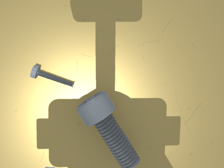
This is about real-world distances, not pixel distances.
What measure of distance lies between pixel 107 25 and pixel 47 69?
2.77 inches

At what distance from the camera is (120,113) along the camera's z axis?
220 millimetres

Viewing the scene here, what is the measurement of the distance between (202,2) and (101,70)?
0.397 ft

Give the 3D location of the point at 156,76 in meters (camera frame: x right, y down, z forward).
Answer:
(0.044, -0.008, 0.221)

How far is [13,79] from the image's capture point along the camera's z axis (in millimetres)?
210

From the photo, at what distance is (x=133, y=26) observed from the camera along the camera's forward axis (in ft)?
0.710

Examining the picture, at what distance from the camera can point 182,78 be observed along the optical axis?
224 mm

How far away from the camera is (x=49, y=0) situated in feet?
0.684

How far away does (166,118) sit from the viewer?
225mm

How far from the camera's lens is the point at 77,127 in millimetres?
218

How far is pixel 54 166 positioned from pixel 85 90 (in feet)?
0.262

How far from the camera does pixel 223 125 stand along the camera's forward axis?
23.1 cm

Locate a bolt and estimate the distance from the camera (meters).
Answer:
(108,128), 0.197 meters

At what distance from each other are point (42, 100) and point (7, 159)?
0.212ft

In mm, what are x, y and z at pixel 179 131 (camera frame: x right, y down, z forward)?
(69, 48, 227)
